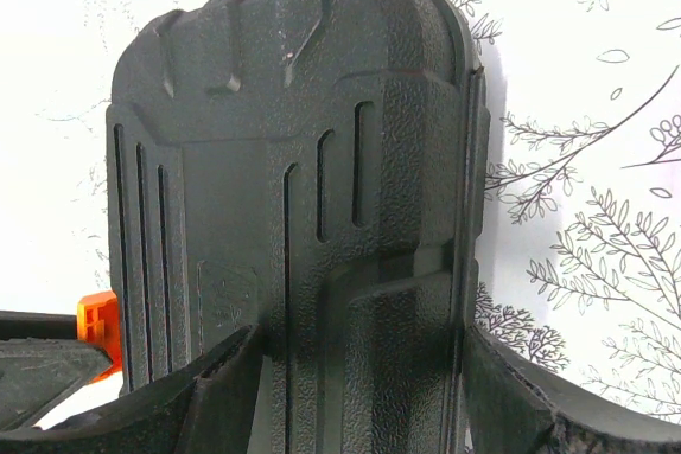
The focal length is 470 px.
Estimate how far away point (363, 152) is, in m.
0.118
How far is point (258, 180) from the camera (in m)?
0.139
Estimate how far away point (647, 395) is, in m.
0.150
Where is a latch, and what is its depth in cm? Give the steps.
Pixel: (99, 323)
Edge pixels: (78, 338), (120, 335)
Span in pixels = √((120 - 78)² + (338 - 335)²) = 42 px
Actual span ≈ 1.6 cm
Distance from the camera = focal length · actual span / span in pixels = 470 · 1.6 / 42 = 17.9 cm
